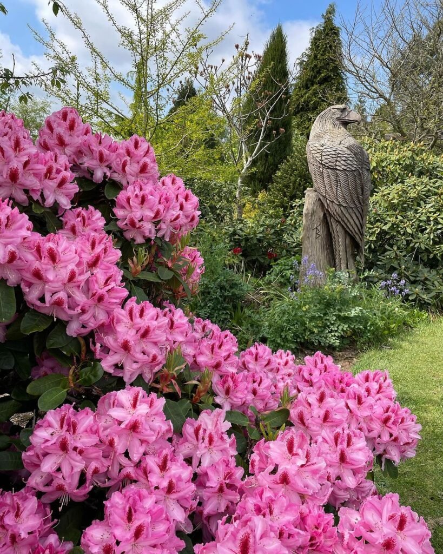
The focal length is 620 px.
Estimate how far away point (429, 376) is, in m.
4.250
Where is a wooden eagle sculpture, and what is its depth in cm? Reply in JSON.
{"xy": [336, 192], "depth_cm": 486.6}
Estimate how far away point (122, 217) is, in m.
2.334
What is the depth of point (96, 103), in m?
6.403
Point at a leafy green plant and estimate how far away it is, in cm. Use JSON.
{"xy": [336, 316], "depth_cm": 465.2}
